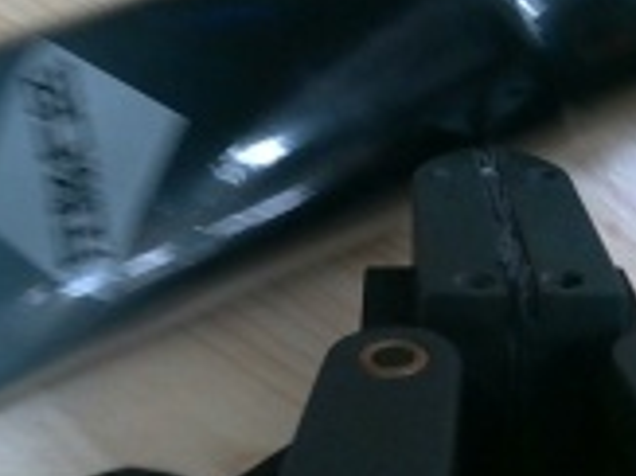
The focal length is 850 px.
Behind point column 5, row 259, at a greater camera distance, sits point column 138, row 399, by 1.0 in.
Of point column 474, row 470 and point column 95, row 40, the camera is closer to point column 474, row 470.
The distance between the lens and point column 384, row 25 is 4.5 in.
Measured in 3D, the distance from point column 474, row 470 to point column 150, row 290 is 2.3 in.
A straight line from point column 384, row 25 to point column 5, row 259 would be 2.4 in long.
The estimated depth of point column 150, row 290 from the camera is 4.8 in.
